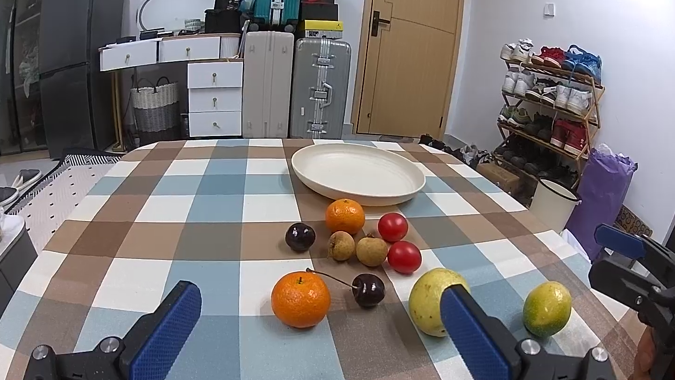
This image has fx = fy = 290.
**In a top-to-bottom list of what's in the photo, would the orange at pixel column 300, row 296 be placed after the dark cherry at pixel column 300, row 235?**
Yes.

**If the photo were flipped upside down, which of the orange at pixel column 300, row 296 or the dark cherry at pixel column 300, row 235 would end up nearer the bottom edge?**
The dark cherry.

